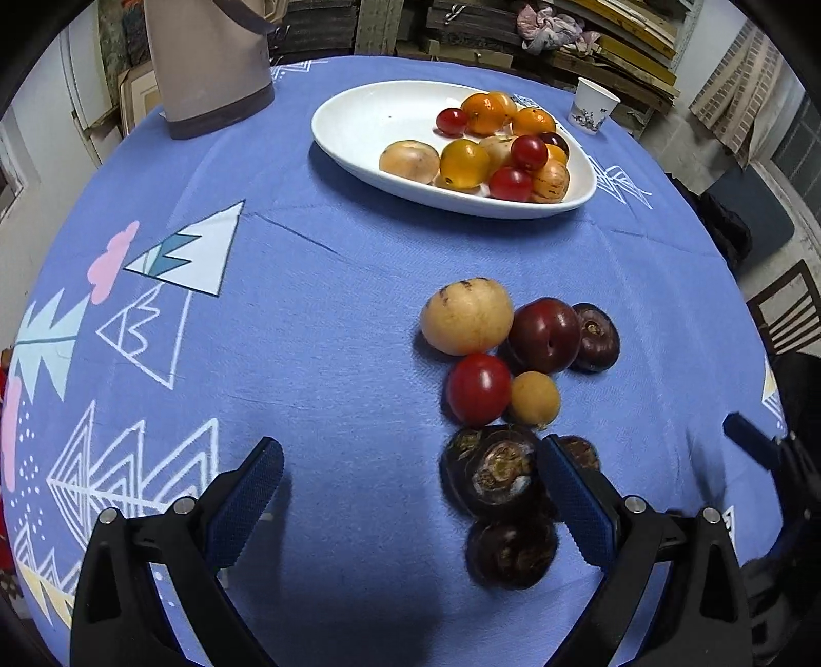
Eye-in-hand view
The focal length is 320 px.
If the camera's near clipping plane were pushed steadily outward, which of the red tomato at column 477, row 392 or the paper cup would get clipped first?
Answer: The red tomato
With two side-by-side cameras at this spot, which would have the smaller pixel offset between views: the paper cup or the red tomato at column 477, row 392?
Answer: The paper cup
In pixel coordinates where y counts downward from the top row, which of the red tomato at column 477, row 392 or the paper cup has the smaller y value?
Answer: The paper cup
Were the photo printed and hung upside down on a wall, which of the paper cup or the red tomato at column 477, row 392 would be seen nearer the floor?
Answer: The paper cup
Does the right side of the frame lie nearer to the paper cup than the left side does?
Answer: Yes
